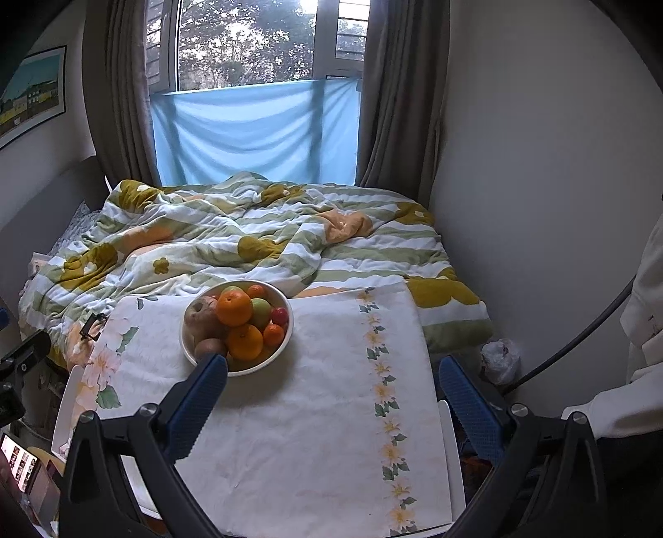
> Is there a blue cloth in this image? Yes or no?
Yes
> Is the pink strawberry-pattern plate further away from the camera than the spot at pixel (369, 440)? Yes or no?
I don't see any pink strawberry-pattern plate in this image.
